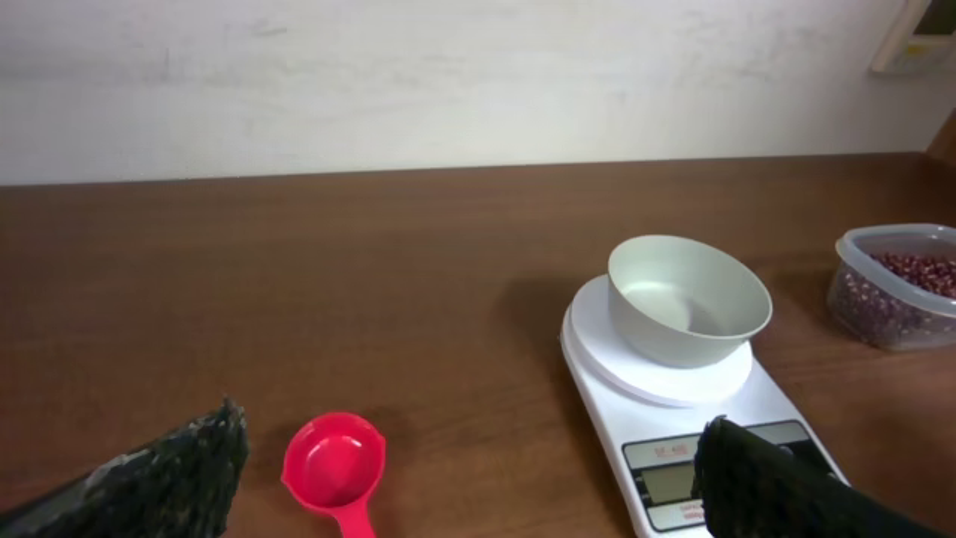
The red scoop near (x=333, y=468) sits 31 cm from the camera.
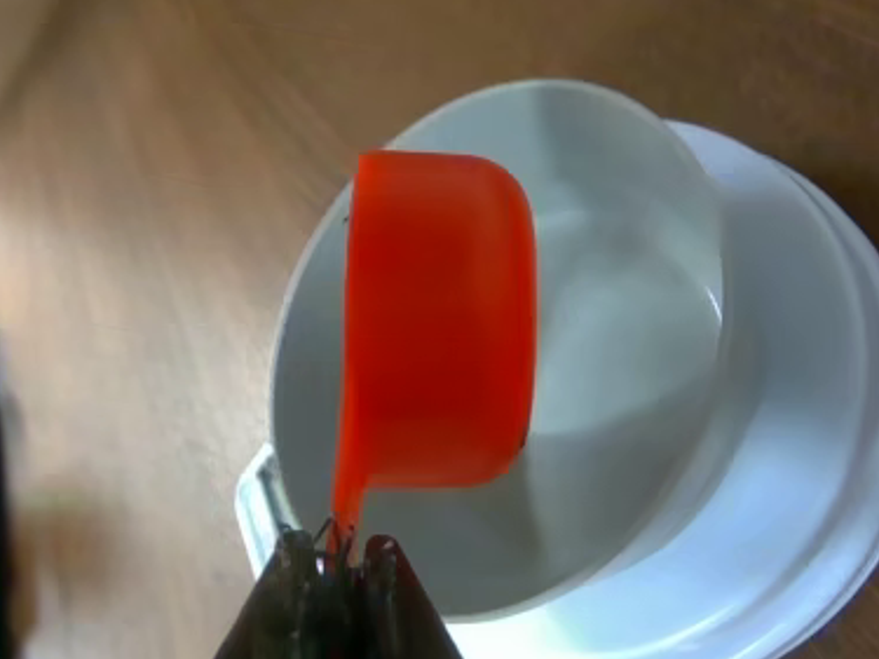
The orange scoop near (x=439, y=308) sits 10 cm from the camera.
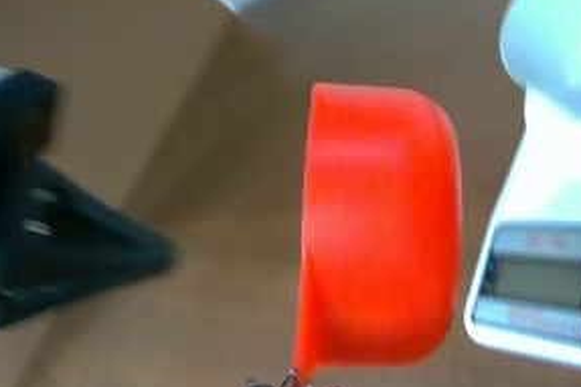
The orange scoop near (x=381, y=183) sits 10 cm from the camera.
